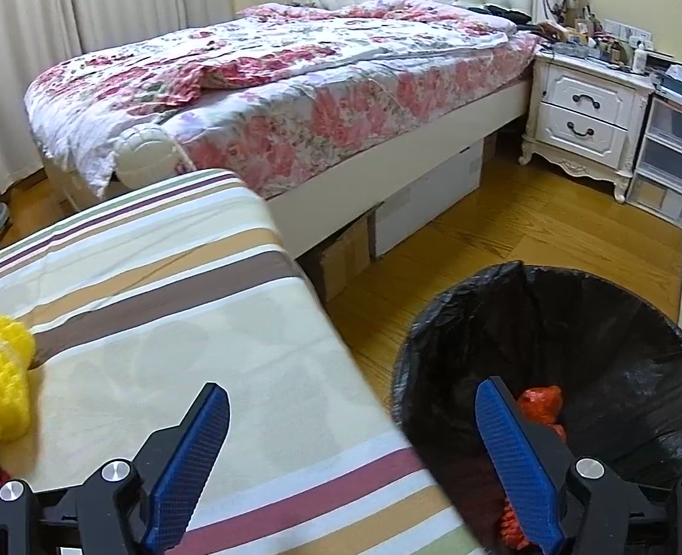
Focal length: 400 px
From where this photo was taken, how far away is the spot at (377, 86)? 82.0 cm.
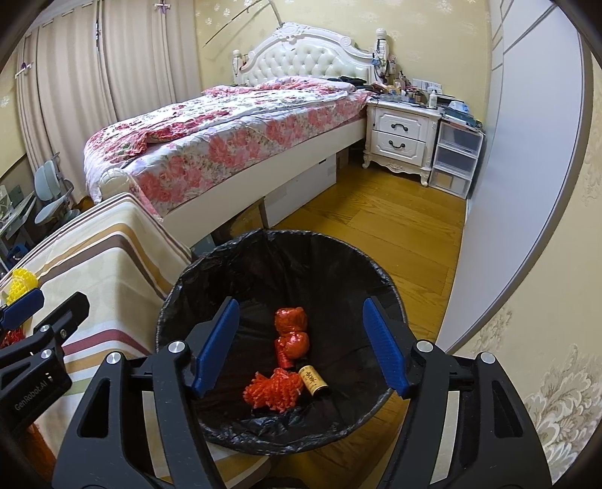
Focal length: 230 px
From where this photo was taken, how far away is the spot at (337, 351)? 26.5 cm.
